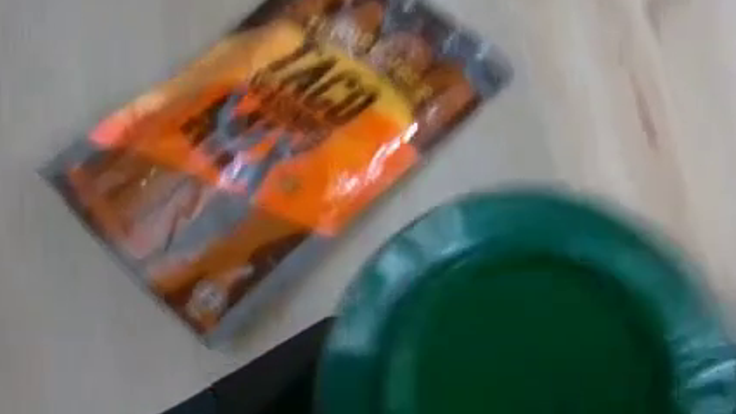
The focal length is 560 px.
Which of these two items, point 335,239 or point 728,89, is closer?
point 335,239

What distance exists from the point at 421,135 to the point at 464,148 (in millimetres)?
165

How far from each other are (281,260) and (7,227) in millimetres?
267

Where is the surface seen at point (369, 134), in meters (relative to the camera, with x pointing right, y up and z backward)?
(0.001, 0.022, -0.174)

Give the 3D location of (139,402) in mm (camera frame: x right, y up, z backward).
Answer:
(-121, -106, -314)

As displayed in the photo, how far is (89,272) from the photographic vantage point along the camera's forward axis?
0.341 metres

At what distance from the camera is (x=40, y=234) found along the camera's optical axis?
1.156 feet

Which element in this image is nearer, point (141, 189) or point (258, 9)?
point (141, 189)

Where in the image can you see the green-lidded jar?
(532,371)

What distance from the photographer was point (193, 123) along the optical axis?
0.571 ft

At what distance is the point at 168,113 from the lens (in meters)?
0.179

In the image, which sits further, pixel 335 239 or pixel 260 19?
pixel 260 19

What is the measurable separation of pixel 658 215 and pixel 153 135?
26.6cm

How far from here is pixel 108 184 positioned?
0.169 metres

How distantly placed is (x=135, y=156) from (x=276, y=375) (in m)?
0.113

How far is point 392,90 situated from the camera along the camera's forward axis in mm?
181

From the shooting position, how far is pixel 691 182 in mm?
309

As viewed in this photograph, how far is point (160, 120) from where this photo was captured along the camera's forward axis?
0.582 ft
